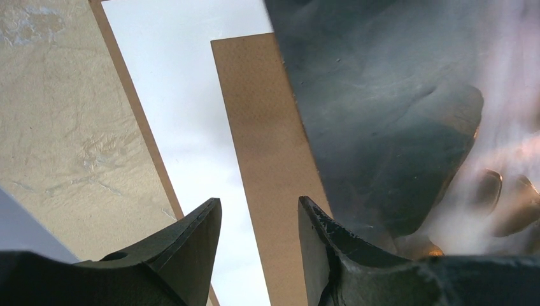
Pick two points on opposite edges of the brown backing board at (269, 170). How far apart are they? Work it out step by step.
Actual size ≈ 5.0 cm
Edges: (242, 177), (313, 160)
Size in the image = √((313 − 242)² + (177 − 160)²) = 73 px
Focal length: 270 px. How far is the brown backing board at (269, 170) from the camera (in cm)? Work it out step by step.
Distance from the camera = focal length × actual size ÷ size in the image = 270 × 5.0 ÷ 73 = 18.5 cm
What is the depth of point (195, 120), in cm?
16.9
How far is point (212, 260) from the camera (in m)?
0.12
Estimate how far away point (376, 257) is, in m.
0.07
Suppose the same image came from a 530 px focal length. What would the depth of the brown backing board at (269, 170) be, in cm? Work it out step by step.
Distance from the camera = focal length × actual size ÷ size in the image = 530 × 5.0 ÷ 73 = 36.3 cm
